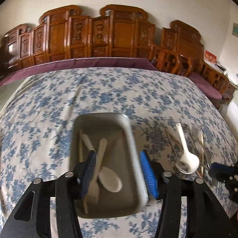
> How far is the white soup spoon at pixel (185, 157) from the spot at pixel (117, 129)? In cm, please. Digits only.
19.4
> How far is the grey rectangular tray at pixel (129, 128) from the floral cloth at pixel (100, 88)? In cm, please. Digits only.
25.2
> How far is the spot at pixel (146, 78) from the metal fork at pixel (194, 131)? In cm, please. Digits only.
33.9
